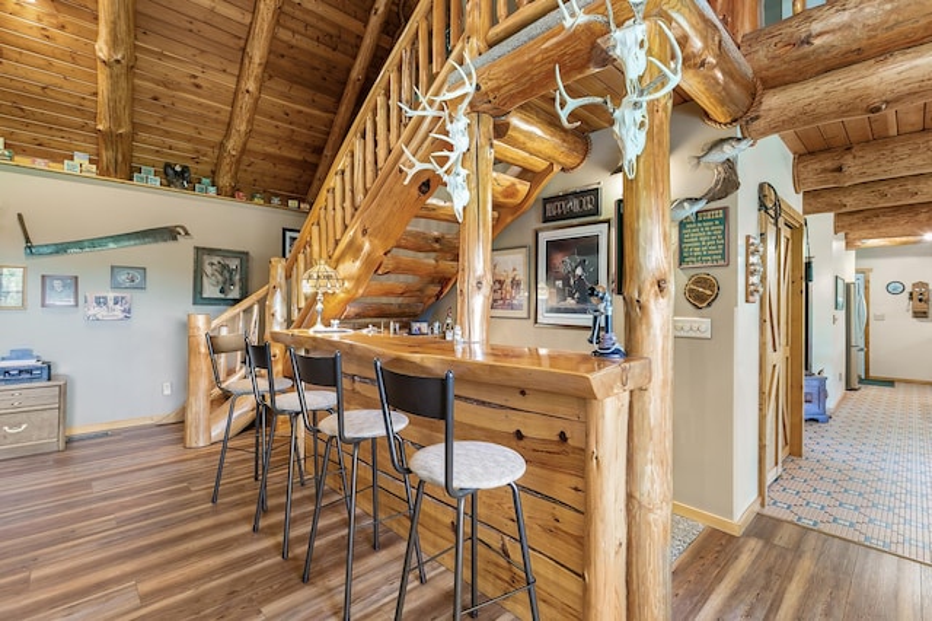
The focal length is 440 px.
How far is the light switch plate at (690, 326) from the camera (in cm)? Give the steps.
Edges: (673, 327), (711, 328)
Real size ≈ 24.2 cm
Size in pixels = √((711 - 673)² + (328 - 327)²) = 38 px
Distance = focal length × real size / size in pixels = 440 × 24.2 / 38 = 280.2 cm
